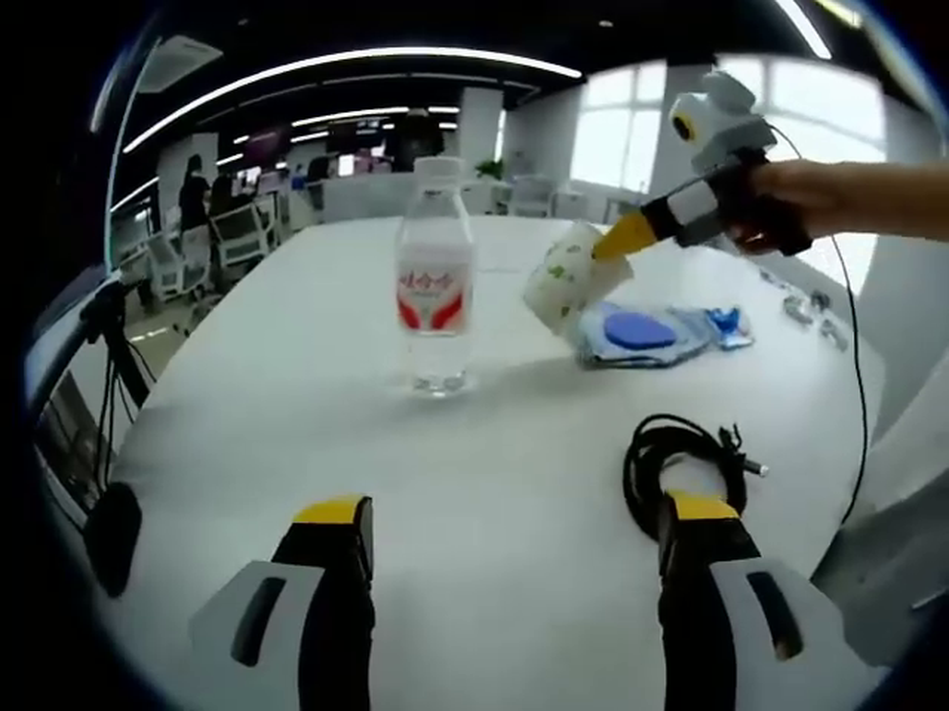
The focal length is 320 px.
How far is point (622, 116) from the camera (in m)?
2.71
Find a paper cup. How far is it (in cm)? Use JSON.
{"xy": [568, 282], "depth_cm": 22.7}
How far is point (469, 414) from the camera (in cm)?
23.9
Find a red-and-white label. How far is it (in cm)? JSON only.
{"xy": [433, 292], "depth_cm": 19.3}
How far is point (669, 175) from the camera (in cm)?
236.8
